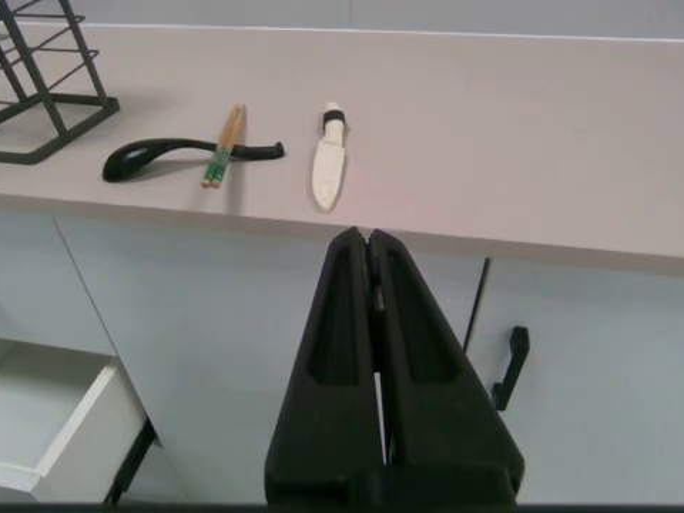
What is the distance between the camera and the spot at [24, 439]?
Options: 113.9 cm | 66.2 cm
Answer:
66.2 cm
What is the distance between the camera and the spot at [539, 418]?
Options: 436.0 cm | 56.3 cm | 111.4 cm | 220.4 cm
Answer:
56.3 cm
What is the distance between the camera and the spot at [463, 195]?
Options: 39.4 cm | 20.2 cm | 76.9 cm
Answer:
39.4 cm
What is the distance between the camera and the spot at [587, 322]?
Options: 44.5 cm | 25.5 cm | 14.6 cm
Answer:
44.5 cm
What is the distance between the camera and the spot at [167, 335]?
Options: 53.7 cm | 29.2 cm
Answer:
53.7 cm
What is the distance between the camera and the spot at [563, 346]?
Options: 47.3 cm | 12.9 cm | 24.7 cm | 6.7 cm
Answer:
47.3 cm
